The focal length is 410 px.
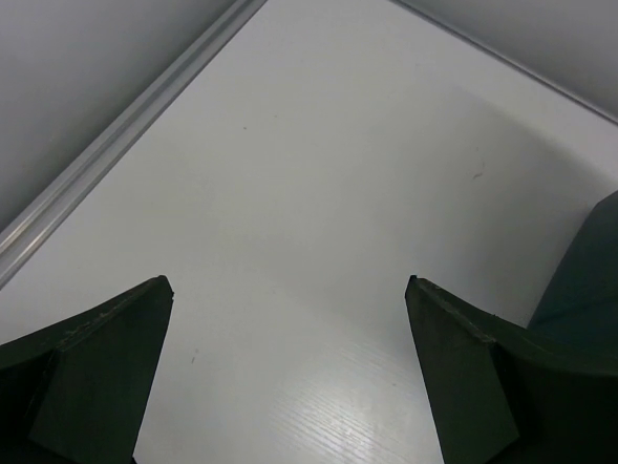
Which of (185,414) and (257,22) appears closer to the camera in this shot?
(185,414)

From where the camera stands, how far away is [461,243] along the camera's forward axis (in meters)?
0.453

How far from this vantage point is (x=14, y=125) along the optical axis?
411 millimetres

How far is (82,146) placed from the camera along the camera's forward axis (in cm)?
48.7

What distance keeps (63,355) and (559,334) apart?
42.8cm

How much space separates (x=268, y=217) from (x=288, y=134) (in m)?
0.108

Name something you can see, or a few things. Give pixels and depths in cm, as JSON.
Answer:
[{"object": "metal rail", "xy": [103, 151], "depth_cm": 43.6}]

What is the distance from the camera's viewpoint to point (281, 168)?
1.465ft

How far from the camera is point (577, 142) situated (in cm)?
55.7

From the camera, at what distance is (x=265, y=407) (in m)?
0.347

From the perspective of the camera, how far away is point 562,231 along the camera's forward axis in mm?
488

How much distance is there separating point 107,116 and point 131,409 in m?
0.475

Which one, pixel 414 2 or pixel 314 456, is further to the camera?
pixel 414 2

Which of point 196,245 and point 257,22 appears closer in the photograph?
point 196,245

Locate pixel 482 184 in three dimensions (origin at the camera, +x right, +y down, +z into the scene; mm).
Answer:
(207, -57, 493)

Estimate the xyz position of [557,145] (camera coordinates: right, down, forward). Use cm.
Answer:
(33.1, -11.5, 54.7)

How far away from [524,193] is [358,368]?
0.304m

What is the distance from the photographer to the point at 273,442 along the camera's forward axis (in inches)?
13.30
